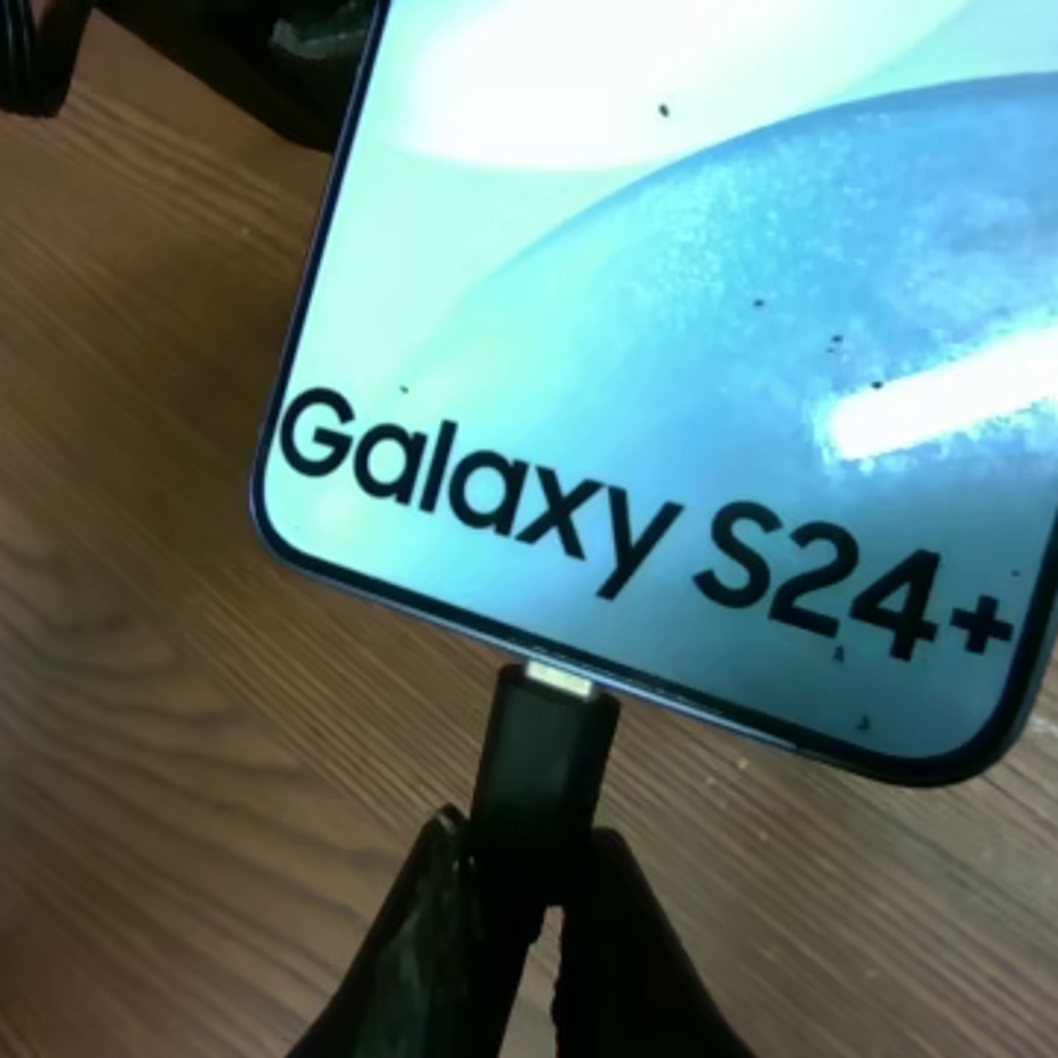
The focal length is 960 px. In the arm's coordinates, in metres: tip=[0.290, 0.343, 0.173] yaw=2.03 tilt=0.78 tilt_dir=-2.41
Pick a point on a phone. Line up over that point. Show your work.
Phone: at (742, 248)
Going straight down, the gripper lands at: (726, 854)
Gap right in the image ≈ 0.023 m
Gap up in the image ≈ 0.052 m
Image right, in the arm's axes = (cos(yaw), sin(yaw)) = (cos(2.03), sin(2.03)) = (-0.443, 0.896)
Image up, in the arm's axes = (-sin(yaw), cos(yaw)) = (-0.896, -0.443)
Move = gap right × image right + gap up × image up = 0.023 × (-0.443, 0.896) + 0.052 × (-0.896, -0.443) = (-0.057, -0.002) m
New position = tip + move = (0.290, 0.343) + (-0.057, -0.002) = (0.233, 0.341) m
Distance to move = √((-0.057)² + (-0.002)²) = 0.057 m
Lined up before moving (within 0.02 m)? 0.057 ≥ 0.02, so no
